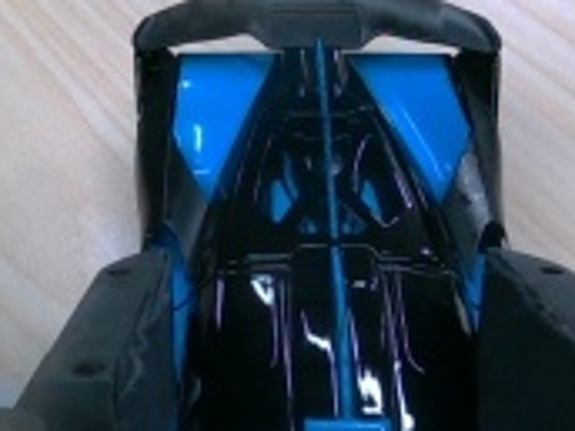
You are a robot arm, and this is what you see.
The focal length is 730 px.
[request] Please report the distance between the lens and the spot at (496, 71). (in millimeters) No need to be exact. Digits only.
[reply] 128
[request] the depth at the spot at (65, 208) in millimeters? No need to be exact. Digits only.
[reply] 152
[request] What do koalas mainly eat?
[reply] Koalas mainly eat eucalyptus leaves.
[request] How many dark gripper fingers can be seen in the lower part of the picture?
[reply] Two
[request] please estimate depth for the spot at (503, 405)
(in millimeters) No need to be exact. Digits only.
[reply] 84
[request] quick q: the car at (325, 252) under 40 millimeters from the cam?
[reply] no
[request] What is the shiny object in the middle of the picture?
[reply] A toy car
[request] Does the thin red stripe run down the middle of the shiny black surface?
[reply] It does, but the stripe is blue, not red.
